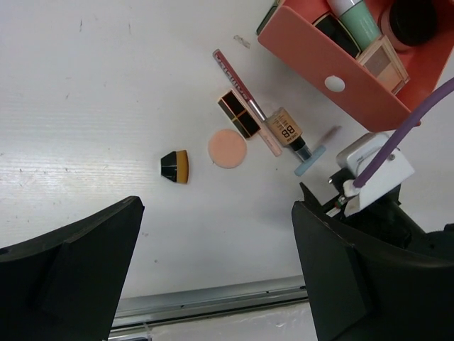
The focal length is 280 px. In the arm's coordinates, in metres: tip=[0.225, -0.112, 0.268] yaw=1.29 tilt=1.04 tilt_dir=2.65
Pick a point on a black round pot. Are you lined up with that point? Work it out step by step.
Black round pot: pixel (413, 18)
Where the gripper would land if it went straight down: (163, 206)
Error right in the image ≈ 0.260 m
Error up in the image ≈ 0.219 m
Image right, in the arm's axes = (cos(yaw), sin(yaw)) = (cos(1.29), sin(1.29)) = (0.277, 0.961)
Image up, in the arm's axes = (-sin(yaw), cos(yaw)) = (-0.961, 0.277)
Move = error right · image right + error up · image up = 0.260 · (0.277, 0.961) + 0.219 · (-0.961, 0.277) = (-0.138, 0.311) m
Goal = tip + move = (0.225, -0.112) + (-0.138, 0.311) = (0.087, 0.199) m
Length of the move = √((-0.138)² + 0.311²) = 0.340 m
Lined up (within 0.02 m)? 0.340 ≥ 0.02, so no
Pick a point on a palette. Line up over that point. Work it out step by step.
Palette: pixel (383, 60)
Where the gripper would land if it went straight down: (163, 206)
Error right in the image ≈ 0.212 m
Error up in the image ≈ 0.159 m
Image right, in the arm's axes = (cos(yaw), sin(yaw)) = (cos(1.29), sin(1.29)) = (0.277, 0.961)
Image up, in the arm's axes = (-sin(yaw), cos(yaw)) = (-0.961, 0.277)
Move = error right · image right + error up · image up = 0.212 · (0.277, 0.961) + 0.159 · (-0.961, 0.277) = (-0.094, 0.248) m
Goal = tip + move = (0.225, -0.112) + (-0.094, 0.248) = (0.131, 0.136) m
Length of the move = √((-0.094)² + 0.248²) = 0.265 m
Lined up already (within 0.02 m)? 0.265 ≥ 0.02, so no
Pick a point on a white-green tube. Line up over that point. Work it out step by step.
White-green tube: pixel (355, 18)
Where the gripper would land if it went straight down: (163, 206)
Error right in the image ≈ 0.182 m
Error up in the image ≈ 0.206 m
Image right, in the arm's axes = (cos(yaw), sin(yaw)) = (cos(1.29), sin(1.29)) = (0.277, 0.961)
Image up, in the arm's axes = (-sin(yaw), cos(yaw)) = (-0.961, 0.277)
Move = error right · image right + error up · image up = 0.182 · (0.277, 0.961) + 0.206 · (-0.961, 0.277) = (-0.148, 0.232) m
Goal = tip + move = (0.225, -0.112) + (-0.148, 0.232) = (0.077, 0.120) m
Length of the move = √((-0.148)² + 0.232²) = 0.275 m
Lined up already (within 0.02 m)? 0.275 ≥ 0.02, so no
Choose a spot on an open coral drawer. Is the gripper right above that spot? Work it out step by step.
Open coral drawer: pixel (333, 67)
Where the gripper would land if it went straight down: (163, 206)
Error right in the image ≈ 0.142 m
Error up in the image ≈ 0.137 m
Image right, in the arm's axes = (cos(yaw), sin(yaw)) = (cos(1.29), sin(1.29)) = (0.277, 0.961)
Image up, in the arm's axes = (-sin(yaw), cos(yaw)) = (-0.961, 0.277)
Move = error right · image right + error up · image up = 0.142 · (0.277, 0.961) + 0.137 · (-0.961, 0.277) = (-0.092, 0.174) m
Goal = tip + move = (0.225, -0.112) + (-0.092, 0.174) = (0.133, 0.062) m
Length of the move = √((-0.092)² + 0.174²) = 0.197 m
Lined up (within 0.02 m)? 0.197 ≥ 0.02, so no
